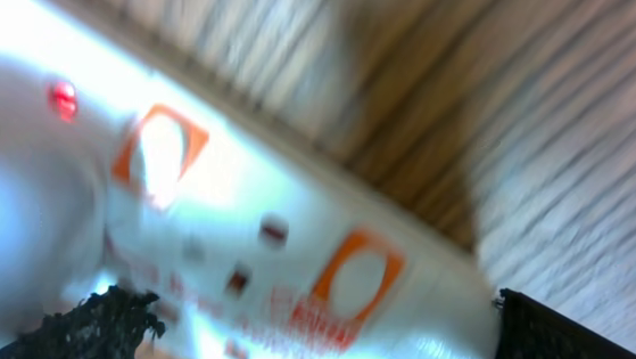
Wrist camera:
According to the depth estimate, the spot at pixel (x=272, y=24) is 0.09 meters from the camera.
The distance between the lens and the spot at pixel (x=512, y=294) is 0.09 meters.
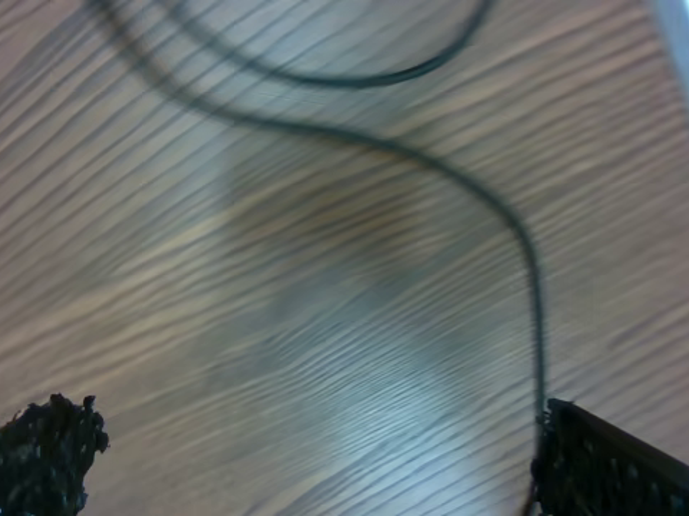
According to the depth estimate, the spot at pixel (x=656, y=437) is 0.28 meters from the camera.
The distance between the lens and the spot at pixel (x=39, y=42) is 0.21 meters.
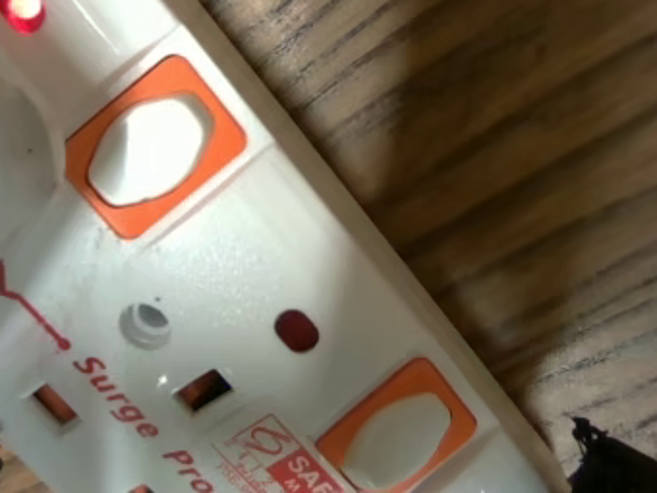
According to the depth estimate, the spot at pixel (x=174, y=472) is 0.10 meters from the camera.
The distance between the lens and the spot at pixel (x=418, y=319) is 0.09 meters.
